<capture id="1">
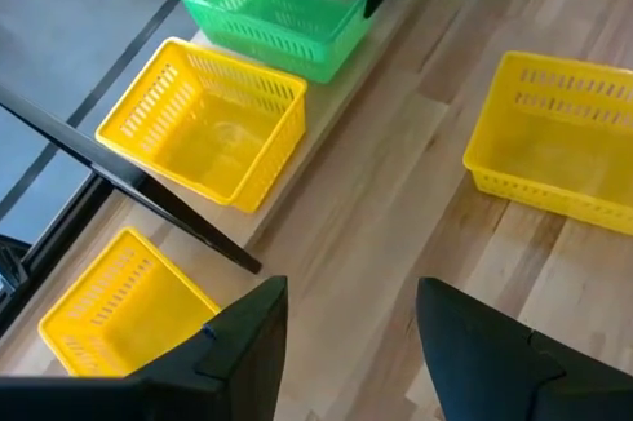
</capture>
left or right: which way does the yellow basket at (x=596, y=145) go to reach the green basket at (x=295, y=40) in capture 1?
Left

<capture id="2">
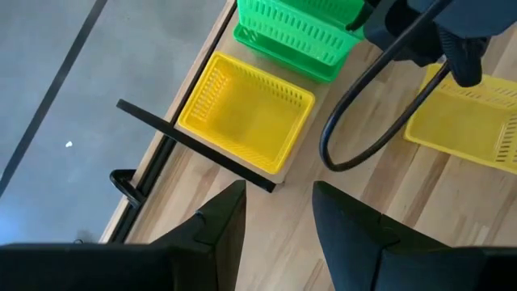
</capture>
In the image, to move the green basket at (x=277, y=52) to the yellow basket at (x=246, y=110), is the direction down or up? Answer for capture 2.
Down

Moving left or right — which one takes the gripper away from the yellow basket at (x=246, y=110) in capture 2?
Right

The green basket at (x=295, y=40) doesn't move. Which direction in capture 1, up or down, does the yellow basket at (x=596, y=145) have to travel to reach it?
Up

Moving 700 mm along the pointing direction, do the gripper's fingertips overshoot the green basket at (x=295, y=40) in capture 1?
Yes

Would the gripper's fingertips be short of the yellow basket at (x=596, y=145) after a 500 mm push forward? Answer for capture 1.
No

